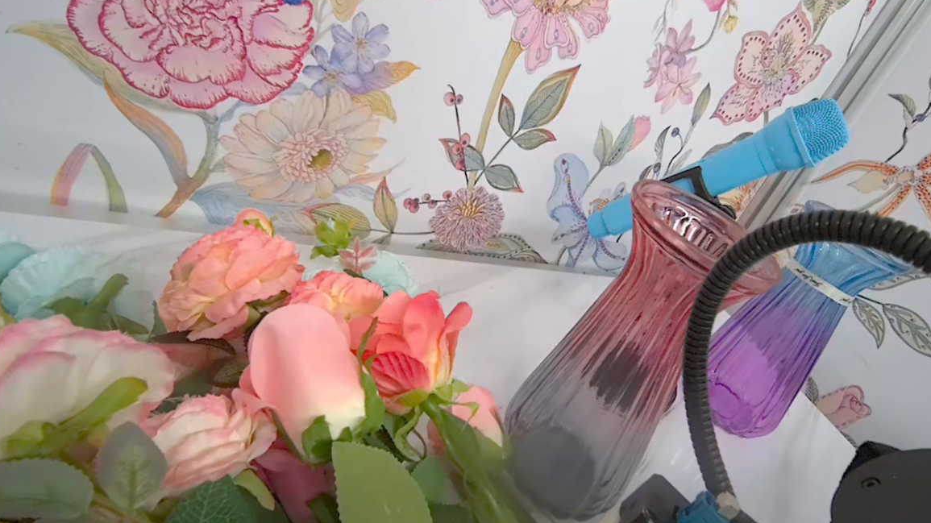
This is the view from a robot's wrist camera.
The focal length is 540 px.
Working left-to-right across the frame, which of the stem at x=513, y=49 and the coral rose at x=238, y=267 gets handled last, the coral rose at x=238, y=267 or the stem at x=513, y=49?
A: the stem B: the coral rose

A

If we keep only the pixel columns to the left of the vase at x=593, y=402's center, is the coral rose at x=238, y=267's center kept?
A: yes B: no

A

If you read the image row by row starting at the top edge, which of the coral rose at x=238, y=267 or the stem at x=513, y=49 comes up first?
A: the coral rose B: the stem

B

